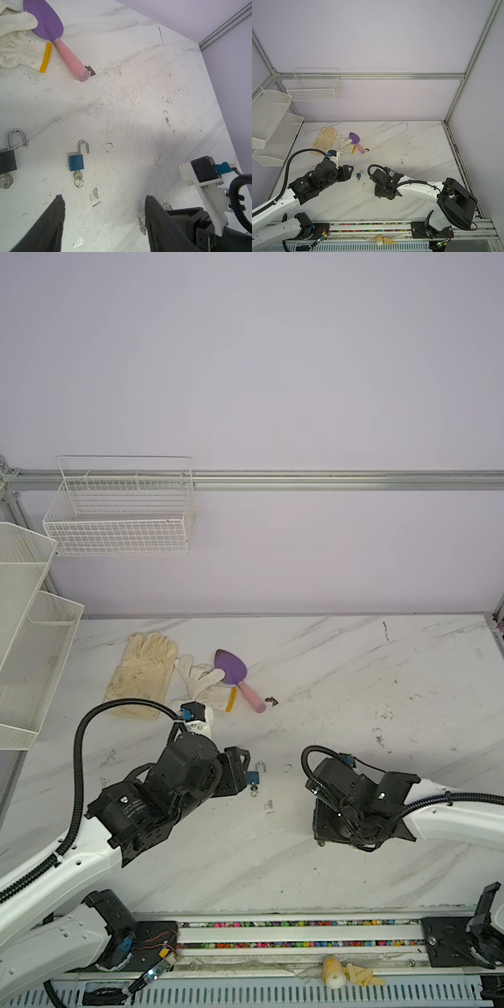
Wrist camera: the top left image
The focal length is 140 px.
Query: How far across, left or right, is the black padlock at <1, 163> from the jaws?
Options: 14.5 cm right | 14.5 cm left
Result: 14.5 cm left
Query: How far ahead, along the approach direction, is the black padlock at <1, 163> from the gripper fingers?
Options: 16.6 cm | 9.5 cm
Result: 9.5 cm
